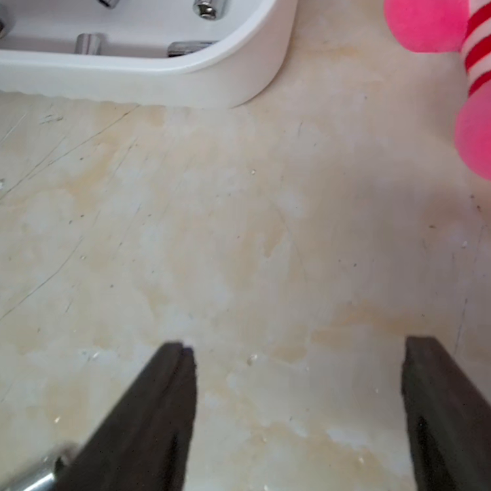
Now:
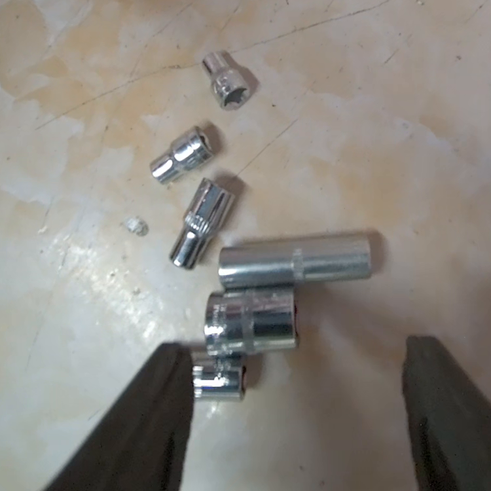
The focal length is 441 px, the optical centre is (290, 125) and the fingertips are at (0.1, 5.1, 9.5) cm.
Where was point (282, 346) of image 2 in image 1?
out of view
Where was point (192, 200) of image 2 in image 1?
out of view
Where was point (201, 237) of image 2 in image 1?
out of view
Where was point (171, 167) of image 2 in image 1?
out of view
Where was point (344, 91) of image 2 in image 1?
[42, 345]
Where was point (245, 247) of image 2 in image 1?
out of view
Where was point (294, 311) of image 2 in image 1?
out of view
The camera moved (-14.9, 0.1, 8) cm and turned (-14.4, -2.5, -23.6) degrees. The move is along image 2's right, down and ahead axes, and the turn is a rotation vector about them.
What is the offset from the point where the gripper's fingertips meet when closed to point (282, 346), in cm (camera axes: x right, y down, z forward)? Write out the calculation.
Same point in image 1: out of view, so can't triangulate
Estimated depth ≈ 12.6 cm
Right of the camera ≈ -0.2 cm
Down from the camera ≈ 5.9 cm
Offset = (right, down, depth) - fingertips = (-0.2, 5.9, 12.6) - (0.1, 5.1, 9.5) = (-0.3, 0.8, 3.1) cm
Between the fingers? no
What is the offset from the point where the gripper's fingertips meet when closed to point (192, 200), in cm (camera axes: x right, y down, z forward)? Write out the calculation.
Same point in image 1: out of view, so can't triangulate
Estimated depth ≈ 14.1 cm
Right of the camera ≈ -3.2 cm
Down from the camera ≈ 2.2 cm
Offset = (right, down, depth) - fingertips = (-3.2, 2.2, 14.1) - (0.1, 5.1, 9.5) = (-3.3, -2.9, 4.6) cm
Between the fingers? no
